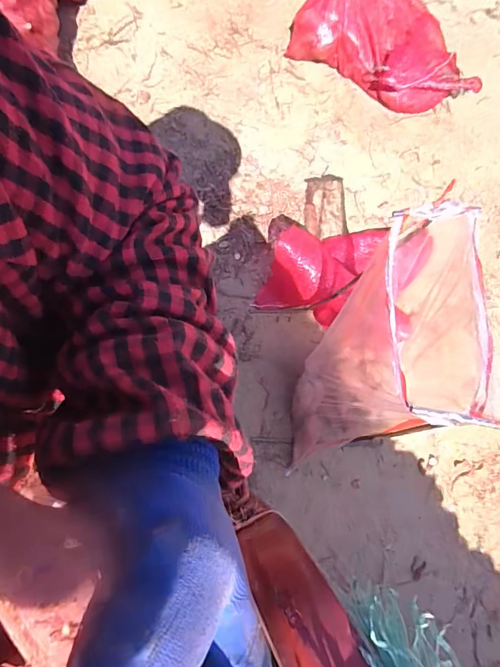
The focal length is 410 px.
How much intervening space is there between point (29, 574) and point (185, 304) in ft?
0.450

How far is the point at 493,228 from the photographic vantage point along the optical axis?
1.504 metres

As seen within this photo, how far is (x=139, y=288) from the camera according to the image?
0.207m

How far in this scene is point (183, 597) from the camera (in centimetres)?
10.1

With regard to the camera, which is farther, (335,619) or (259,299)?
(259,299)

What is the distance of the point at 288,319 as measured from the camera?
1.328 meters

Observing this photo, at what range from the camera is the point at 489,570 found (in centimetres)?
119.1

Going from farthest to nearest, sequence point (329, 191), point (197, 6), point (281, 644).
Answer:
point (197, 6)
point (329, 191)
point (281, 644)

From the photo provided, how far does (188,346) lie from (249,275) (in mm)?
1180

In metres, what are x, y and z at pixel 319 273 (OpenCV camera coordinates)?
(0.182, -0.157, 1.156)

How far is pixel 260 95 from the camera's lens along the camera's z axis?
1.586m

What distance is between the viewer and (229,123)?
1.544m

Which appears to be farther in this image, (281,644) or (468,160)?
(468,160)

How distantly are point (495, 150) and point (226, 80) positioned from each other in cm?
99.7

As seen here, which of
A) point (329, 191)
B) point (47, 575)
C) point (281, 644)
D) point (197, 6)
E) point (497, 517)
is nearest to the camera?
point (47, 575)

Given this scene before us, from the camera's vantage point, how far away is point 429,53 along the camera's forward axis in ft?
4.849

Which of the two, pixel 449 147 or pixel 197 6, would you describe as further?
pixel 197 6

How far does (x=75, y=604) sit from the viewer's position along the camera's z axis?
10.8cm

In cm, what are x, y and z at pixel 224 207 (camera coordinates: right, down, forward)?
(-9.7, -41.7, 141.4)

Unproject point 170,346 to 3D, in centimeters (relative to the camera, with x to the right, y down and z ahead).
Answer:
(-3.7, 0.7, 18.5)

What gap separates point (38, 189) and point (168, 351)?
0.288 ft

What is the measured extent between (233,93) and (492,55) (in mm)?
959
